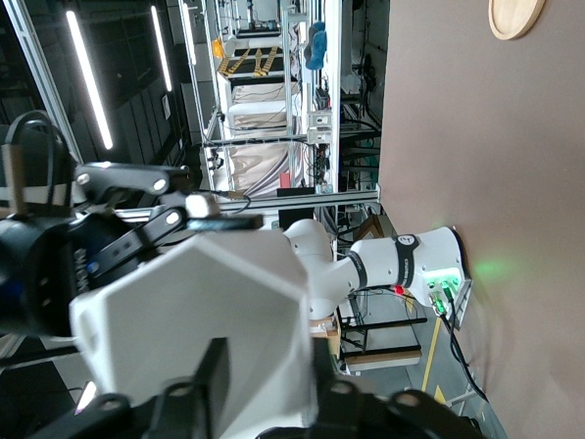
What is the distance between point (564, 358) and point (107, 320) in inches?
26.28

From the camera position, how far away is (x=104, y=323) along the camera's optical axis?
15.6cm

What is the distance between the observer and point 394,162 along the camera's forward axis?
1.373 meters

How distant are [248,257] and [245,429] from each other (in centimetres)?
7.0

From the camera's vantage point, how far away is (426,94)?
1029 mm

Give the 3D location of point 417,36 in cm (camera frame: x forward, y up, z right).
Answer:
(105.5, 51.3, 35.1)

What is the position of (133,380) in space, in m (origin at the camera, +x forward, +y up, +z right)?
(0.153, -0.066, -0.065)

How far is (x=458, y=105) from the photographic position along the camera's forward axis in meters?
0.854

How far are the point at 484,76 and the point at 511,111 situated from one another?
11.8 centimetres

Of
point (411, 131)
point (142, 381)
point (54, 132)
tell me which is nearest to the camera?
point (142, 381)

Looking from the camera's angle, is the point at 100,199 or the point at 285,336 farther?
the point at 100,199

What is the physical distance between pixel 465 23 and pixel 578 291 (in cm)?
58.1

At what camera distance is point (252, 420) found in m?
0.151

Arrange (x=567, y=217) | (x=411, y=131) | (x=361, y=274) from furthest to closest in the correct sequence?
(x=411, y=131), (x=361, y=274), (x=567, y=217)

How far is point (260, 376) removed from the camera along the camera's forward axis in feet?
0.509

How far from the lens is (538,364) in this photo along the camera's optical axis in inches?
25.05

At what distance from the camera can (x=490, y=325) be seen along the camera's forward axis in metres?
0.784

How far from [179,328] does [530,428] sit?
0.773 meters

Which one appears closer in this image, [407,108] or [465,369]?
[465,369]

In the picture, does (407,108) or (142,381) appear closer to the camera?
(142,381)

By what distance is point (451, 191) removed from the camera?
927 mm

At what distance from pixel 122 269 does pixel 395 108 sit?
49.13 inches

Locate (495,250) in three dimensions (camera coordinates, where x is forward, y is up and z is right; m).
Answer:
(0.745, -0.061, 0.401)
